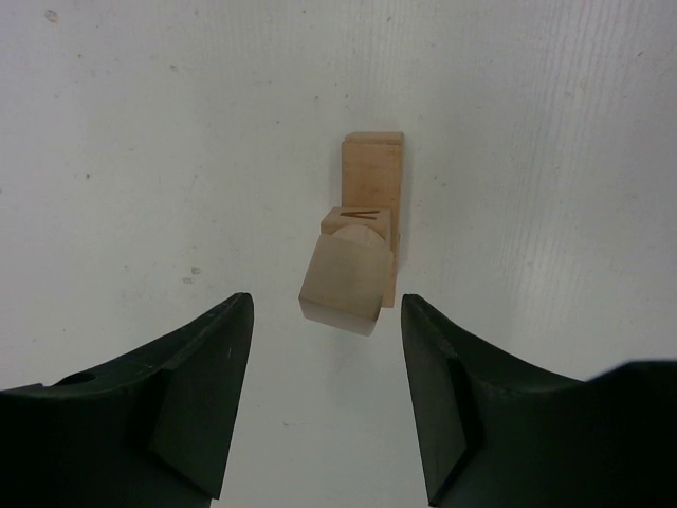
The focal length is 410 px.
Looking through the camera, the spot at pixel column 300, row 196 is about 10 inches away.
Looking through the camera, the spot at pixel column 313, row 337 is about 12 inches away.
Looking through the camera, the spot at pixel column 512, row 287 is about 10 inches away.
